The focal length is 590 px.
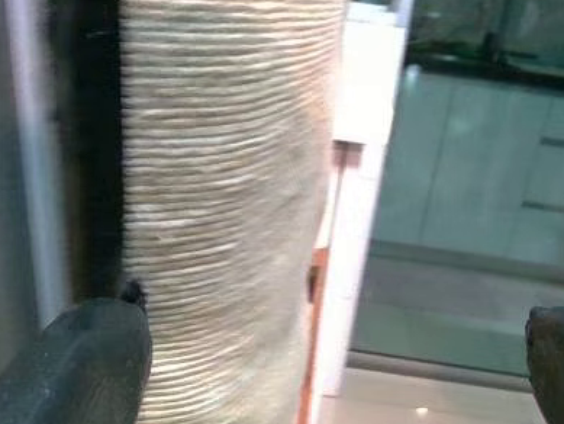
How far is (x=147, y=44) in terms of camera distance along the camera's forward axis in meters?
0.09

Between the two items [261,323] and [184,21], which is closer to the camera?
[184,21]

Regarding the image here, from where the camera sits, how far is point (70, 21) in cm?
9.0

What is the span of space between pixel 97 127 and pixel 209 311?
0.137 ft

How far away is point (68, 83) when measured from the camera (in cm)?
9.3

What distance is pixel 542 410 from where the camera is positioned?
91 millimetres

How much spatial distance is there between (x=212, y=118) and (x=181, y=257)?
2.6 centimetres

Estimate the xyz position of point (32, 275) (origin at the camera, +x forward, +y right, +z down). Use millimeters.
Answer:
(106, -45, 11)

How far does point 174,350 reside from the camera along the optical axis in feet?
0.37

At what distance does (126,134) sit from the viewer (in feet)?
0.32

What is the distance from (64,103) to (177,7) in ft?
0.08

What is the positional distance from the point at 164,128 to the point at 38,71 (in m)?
0.02

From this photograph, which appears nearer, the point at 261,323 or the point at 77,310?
the point at 77,310

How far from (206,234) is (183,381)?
30 mm

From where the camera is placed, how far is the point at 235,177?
111 millimetres

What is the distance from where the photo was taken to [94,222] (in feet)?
0.33

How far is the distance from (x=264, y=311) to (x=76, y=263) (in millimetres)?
44

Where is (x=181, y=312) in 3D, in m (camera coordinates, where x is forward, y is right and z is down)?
(0.112, -0.019, 0.019)

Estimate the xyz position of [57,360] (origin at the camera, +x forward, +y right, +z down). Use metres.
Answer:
(0.071, -0.027, 0.018)

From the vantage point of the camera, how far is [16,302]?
0.11 m
